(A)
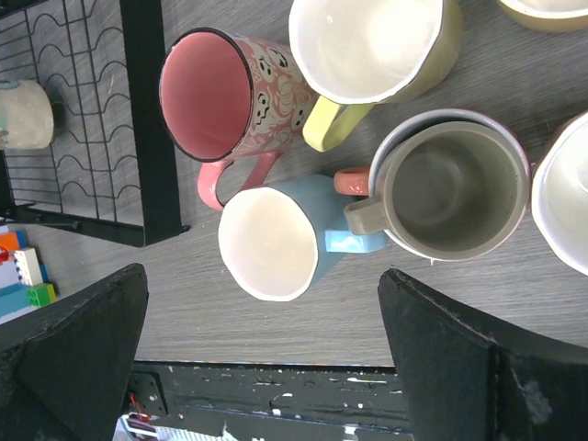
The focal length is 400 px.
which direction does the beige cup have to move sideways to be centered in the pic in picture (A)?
left
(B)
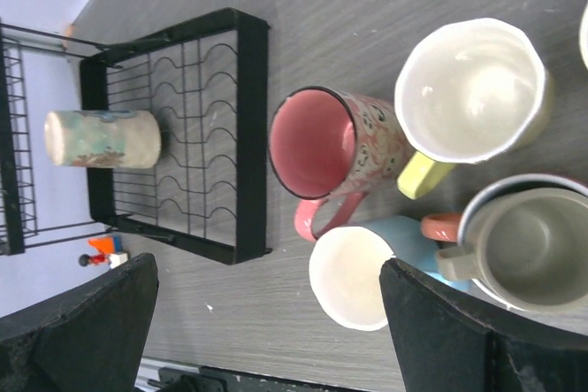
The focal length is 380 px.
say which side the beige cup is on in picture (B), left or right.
right
